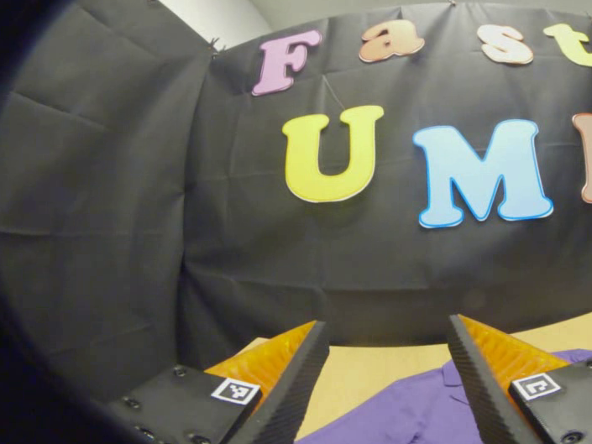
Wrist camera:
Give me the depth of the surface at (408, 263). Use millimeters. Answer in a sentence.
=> From the viewpoint of this photo, the surface at (408, 263) is 720 millimeters away.
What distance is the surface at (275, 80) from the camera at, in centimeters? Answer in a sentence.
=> From where the picture was taken, the surface at (275, 80) is about 104.1 centimeters away.
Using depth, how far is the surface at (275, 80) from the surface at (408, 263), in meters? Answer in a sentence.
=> The distance from the surface at (275, 80) to the surface at (408, 263) is 1.003 meters.
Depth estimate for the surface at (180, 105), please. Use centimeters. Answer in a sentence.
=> The surface at (180, 105) sits 109.2 centimeters from the camera.
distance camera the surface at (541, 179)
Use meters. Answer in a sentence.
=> The distance between the lens and the surface at (541, 179) is 0.541 meters.
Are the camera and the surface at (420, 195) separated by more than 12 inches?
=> yes
